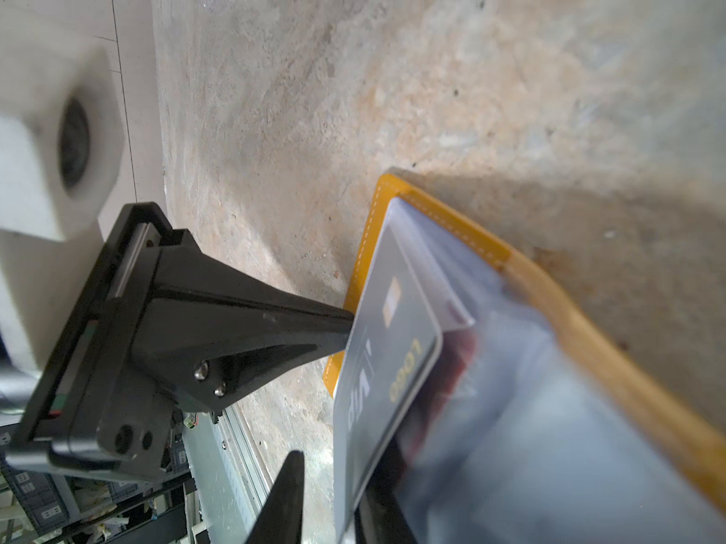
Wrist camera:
### Which is the closer of the two, the surface at column 54, row 319 or the surface at column 162, row 440? Reply in plain English.
Between the surface at column 54, row 319 and the surface at column 162, row 440, the lens is nearest to the surface at column 54, row 319.

### Where along the depth axis is the surface at column 438, row 73, counting from the camera? Reply in plain English.
The depth at the surface at column 438, row 73 is 9.8 cm.

### Compare the depth of the surface at column 233, row 64 and the surface at column 265, row 300; which is closer to the camera? Reply in plain English.
Of the two, the surface at column 233, row 64 and the surface at column 265, row 300, the one nearest the camera is the surface at column 265, row 300.

### Of the surface at column 463, row 129 and the surface at column 292, row 485, which has the smaller depth? Reply in plain English.
Comparing the surface at column 463, row 129 and the surface at column 292, row 485, the smaller distance from the camera belongs to the surface at column 292, row 485.

